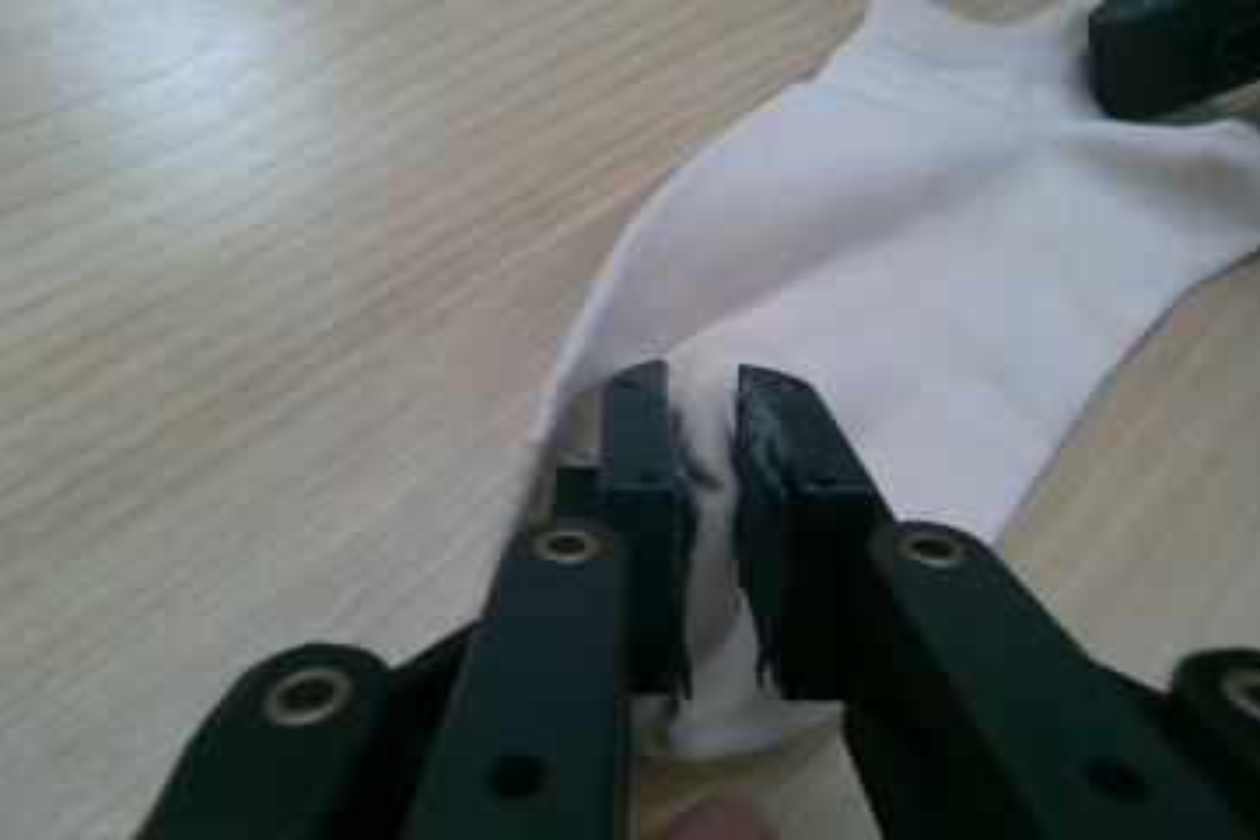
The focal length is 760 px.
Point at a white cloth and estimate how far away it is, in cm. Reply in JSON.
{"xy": [932, 236], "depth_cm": 13.0}
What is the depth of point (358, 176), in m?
0.13
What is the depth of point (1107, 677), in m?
0.06
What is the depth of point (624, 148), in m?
0.15
